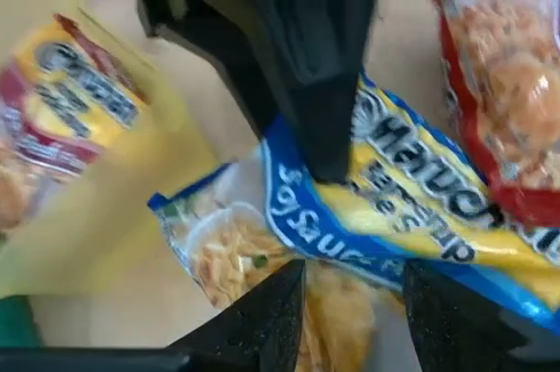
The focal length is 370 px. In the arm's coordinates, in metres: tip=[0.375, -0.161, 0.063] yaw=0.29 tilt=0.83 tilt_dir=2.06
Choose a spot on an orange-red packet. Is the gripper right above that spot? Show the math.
Orange-red packet: at (553, 113)
Where the gripper would land: (353, 276)
Error right in the image ≈ 0.076 m
Error up in the image ≈ 0.062 m
Image right, in the arm's axes = (cos(yaw), sin(yaw)) = (cos(0.29), sin(0.29)) = (0.958, 0.286)
Image up, in the arm's axes = (-sin(yaw), cos(yaw)) = (-0.286, 0.958)
Move = error right × image right + error up × image up = 0.076 × (0.958, 0.286) + 0.062 × (-0.286, 0.958) = (0.055, 0.081) m
Goal = tip + move = (0.375, -0.161) + (0.055, 0.081) = (0.430, -0.080) m
Distance to move = √(0.055² + 0.081²) = 0.098 m
Lined up (within 0.02 m)? 0.098 ≥ 0.02, so no
